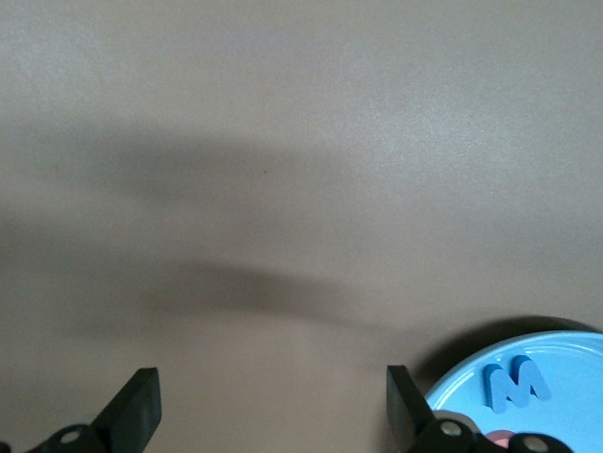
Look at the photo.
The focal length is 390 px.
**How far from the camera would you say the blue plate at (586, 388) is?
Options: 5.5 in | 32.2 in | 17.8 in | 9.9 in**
9.9 in

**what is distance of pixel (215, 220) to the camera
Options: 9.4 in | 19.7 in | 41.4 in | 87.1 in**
9.4 in

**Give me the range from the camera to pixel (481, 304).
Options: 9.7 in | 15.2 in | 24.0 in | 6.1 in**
9.7 in

